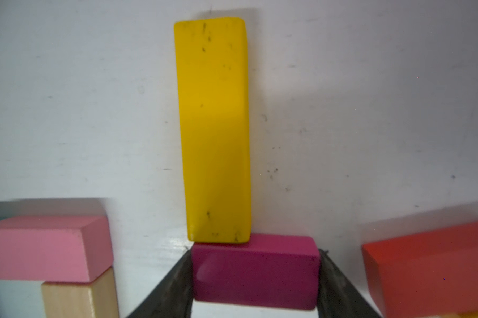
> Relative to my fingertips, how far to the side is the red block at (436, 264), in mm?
76 millimetres to the right
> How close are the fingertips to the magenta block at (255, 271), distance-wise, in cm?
1.3 centimetres
